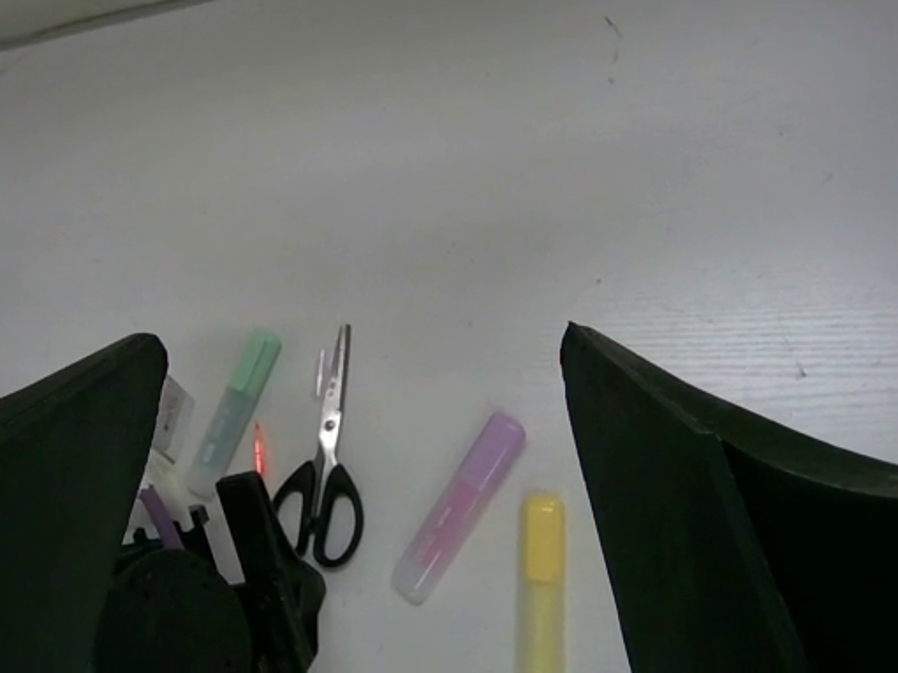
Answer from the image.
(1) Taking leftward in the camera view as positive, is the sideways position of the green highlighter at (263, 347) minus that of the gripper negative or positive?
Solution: positive
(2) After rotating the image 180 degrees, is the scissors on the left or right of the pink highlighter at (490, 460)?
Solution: right
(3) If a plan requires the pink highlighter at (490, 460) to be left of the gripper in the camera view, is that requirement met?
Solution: no
